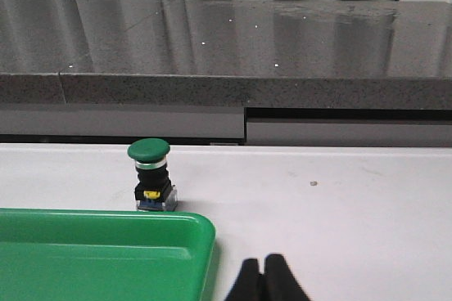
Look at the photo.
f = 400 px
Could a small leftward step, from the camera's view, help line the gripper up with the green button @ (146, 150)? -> yes
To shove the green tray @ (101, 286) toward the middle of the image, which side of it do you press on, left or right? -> left
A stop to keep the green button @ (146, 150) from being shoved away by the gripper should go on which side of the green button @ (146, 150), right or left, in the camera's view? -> left
